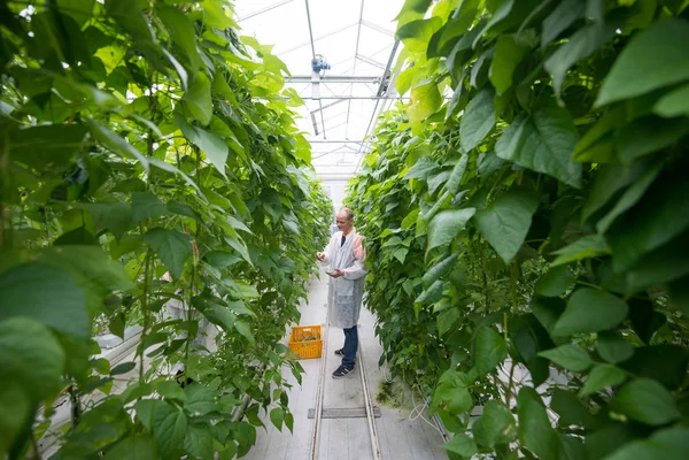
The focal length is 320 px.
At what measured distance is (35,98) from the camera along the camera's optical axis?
400mm

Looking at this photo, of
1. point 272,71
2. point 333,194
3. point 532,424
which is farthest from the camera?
point 333,194

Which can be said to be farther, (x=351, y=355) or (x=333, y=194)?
(x=333, y=194)

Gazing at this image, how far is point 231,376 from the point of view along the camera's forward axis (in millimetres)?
1168

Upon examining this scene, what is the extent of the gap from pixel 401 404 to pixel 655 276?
1.96 metres

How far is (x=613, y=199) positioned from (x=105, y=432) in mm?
667

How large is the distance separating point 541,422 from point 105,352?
2724mm

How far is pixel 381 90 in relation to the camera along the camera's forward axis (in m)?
4.77

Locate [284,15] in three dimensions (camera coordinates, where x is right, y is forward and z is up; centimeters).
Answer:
(-67, 359, 239)

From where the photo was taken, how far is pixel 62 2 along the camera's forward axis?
0.37 m

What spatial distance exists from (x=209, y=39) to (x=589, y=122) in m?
0.70

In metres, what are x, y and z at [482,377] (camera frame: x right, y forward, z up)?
(0.27, 0.63, -0.29)

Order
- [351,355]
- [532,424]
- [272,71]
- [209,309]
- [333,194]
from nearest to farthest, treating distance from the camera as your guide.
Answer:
[532,424] < [209,309] < [272,71] < [351,355] < [333,194]

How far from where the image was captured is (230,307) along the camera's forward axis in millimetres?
722

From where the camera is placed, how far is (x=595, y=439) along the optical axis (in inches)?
13.0

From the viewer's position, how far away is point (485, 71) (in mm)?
502

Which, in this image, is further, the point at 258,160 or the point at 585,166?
the point at 258,160

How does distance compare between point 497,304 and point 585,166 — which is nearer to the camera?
point 585,166

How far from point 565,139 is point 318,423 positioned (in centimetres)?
186

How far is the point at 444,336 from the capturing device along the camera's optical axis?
1.40 m

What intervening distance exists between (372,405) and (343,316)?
731 mm

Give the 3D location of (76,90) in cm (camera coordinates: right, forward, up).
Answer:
(-25, 30, 13)

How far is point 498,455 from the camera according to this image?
54cm
